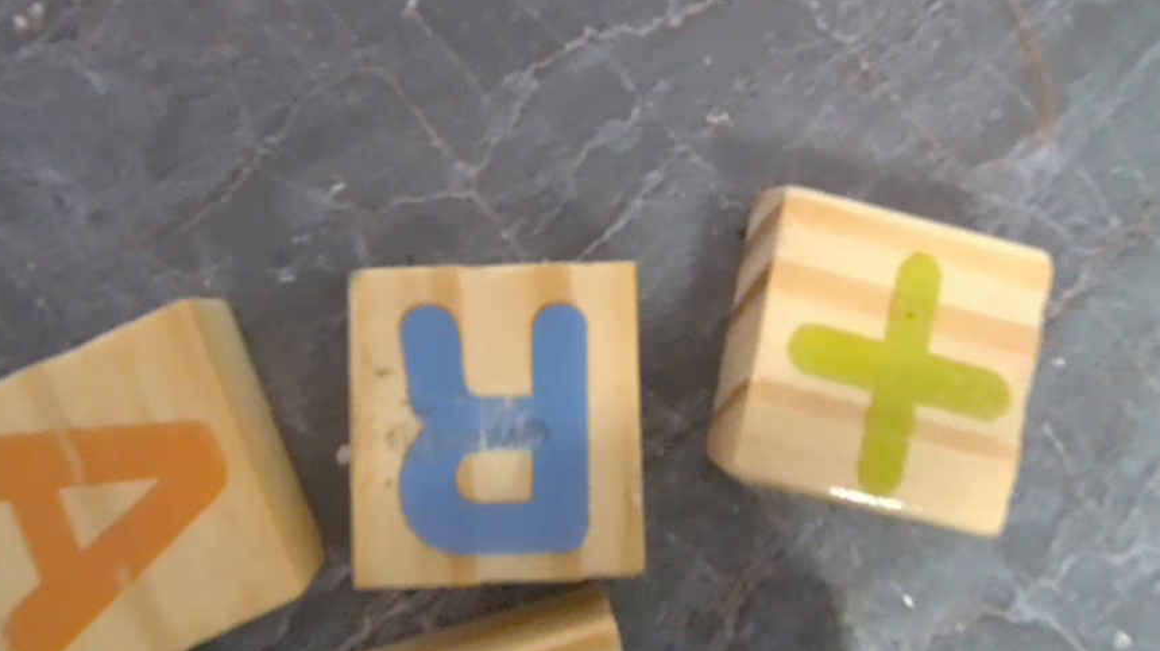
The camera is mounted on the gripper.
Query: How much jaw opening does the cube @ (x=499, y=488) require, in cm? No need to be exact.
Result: approx. 3 cm
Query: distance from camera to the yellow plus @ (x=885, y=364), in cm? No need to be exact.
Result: approx. 9 cm
